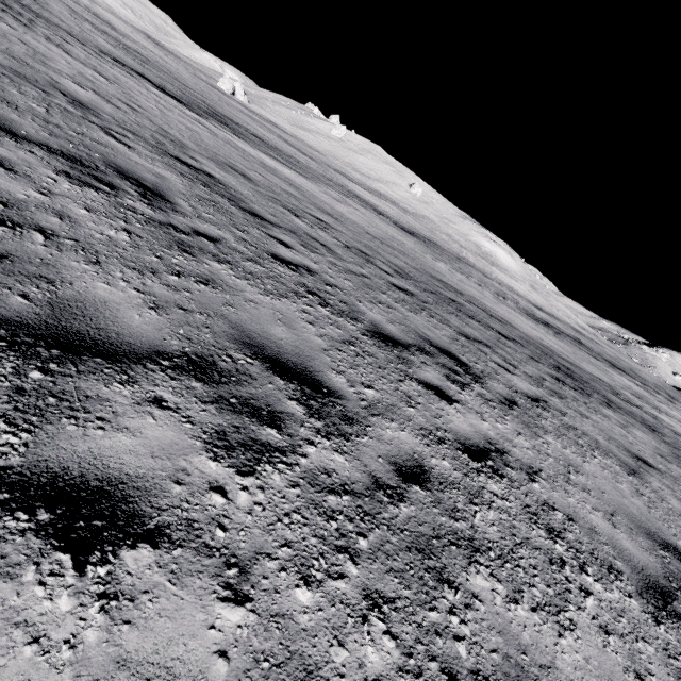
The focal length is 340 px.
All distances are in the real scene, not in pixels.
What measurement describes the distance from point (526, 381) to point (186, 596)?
8.39 m

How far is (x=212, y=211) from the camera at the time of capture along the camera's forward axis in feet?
19.5

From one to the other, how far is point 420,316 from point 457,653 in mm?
6462

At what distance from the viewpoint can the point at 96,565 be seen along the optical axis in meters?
1.36

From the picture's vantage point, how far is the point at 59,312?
7.57ft

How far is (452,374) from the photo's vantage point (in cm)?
572

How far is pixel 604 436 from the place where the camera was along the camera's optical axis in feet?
25.6

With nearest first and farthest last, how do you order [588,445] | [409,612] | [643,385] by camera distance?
1. [409,612]
2. [588,445]
3. [643,385]

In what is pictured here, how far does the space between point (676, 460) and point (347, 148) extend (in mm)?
85363

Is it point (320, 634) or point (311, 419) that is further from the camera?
point (311, 419)

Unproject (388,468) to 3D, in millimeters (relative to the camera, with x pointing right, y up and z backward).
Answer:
(405, -1073, -2850)

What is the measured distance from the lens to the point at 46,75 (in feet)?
24.6

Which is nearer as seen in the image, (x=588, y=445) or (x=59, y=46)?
(x=588, y=445)

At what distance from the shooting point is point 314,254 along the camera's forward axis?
722 centimetres

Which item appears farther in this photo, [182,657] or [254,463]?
[254,463]

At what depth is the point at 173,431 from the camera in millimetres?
2045

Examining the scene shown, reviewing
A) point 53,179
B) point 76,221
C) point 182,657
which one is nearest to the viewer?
point 182,657

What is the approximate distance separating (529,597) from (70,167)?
655 centimetres

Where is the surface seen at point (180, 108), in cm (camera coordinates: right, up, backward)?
(-744, 1080, -1581)

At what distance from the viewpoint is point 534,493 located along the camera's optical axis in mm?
3859

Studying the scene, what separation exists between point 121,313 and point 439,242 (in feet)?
163

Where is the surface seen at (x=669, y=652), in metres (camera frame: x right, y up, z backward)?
(2.75, -2.61, -2.85)

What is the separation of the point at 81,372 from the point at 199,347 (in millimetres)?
885
